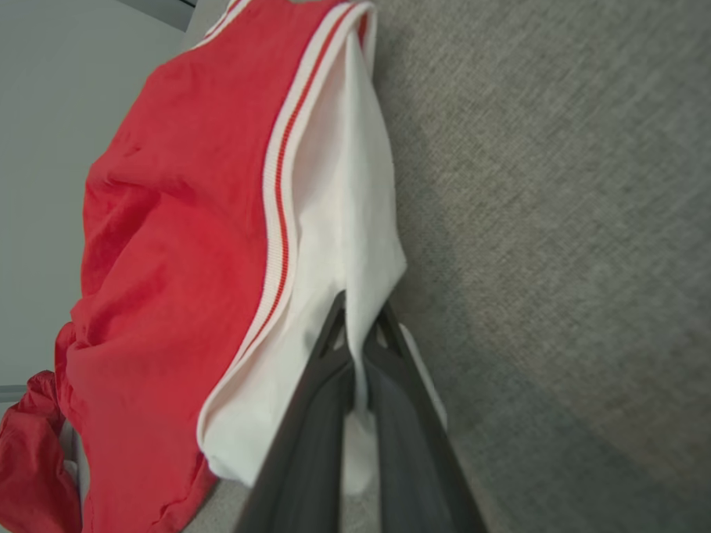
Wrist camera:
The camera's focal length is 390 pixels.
**Question:** How far apart, point to point, are the spot at (423, 322) and the spot at (516, 231)?
A. 3.7 cm B. 5.6 cm
**Answer:** A

**Question:** What distance is the spot at (423, 322) from the camera at?
A. 54.2 cm B. 11.4 cm C. 24.8 cm D. 5.2 cm
**Answer:** B

**Question:** please estimate depth for the spot at (422, 13)
A. 6.9 cm B. 11.5 cm
**Answer:** B

**Question:** What's the z-distance of the spot at (409, 137) from the camera?
A. 2.1 cm B. 6.7 cm C. 12.0 cm D. 3.7 cm
**Answer:** C

